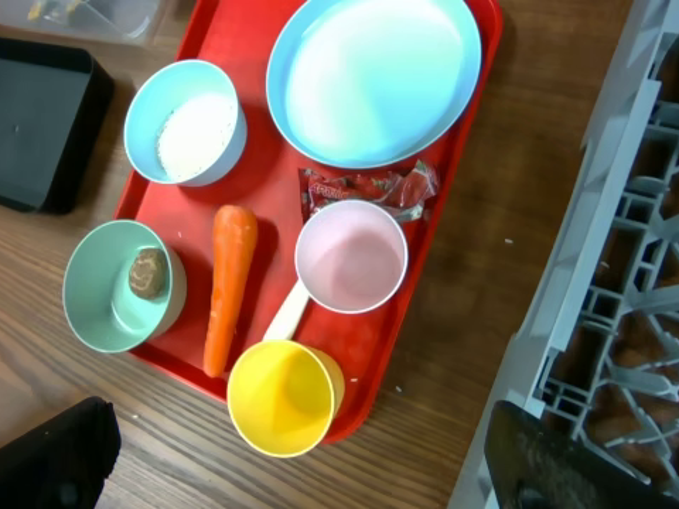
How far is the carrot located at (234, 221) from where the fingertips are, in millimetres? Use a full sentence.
The gap between the jaw tips and the carrot located at (234, 221) is about 304 mm.
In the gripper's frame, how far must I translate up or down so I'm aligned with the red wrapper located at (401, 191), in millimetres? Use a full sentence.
In the gripper's frame, the vertical correction needed to align with the red wrapper located at (401, 191) is 31 mm down.
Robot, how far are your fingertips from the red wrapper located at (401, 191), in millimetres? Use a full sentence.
The gap from the gripper tips to the red wrapper located at (401, 191) is around 281 mm.
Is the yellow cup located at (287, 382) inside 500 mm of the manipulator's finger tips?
yes
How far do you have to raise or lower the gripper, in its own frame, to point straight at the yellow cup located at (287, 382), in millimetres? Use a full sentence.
For the arm to point straight at the yellow cup located at (287, 382), its up/down shift in the tool frame is 182 mm down.
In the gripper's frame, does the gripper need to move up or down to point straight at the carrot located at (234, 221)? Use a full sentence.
In the gripper's frame, the vertical direction toward the carrot located at (234, 221) is down.
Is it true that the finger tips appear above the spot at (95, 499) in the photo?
Yes.
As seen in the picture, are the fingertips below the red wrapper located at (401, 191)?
Yes.
